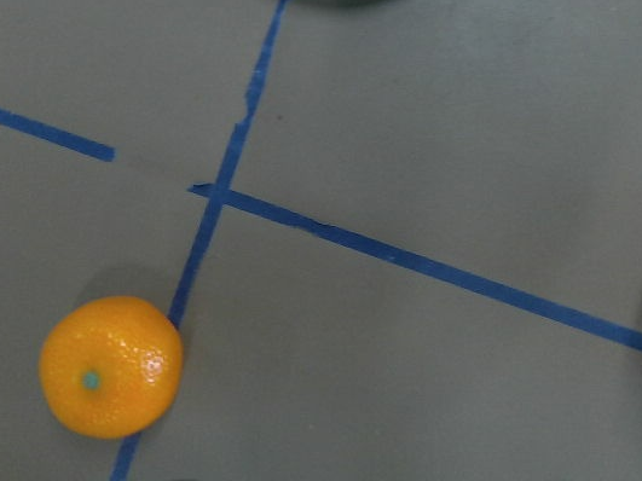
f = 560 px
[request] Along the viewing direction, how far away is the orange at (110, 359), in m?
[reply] 0.301 m.
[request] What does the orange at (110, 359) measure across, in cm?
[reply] 7.8 cm.
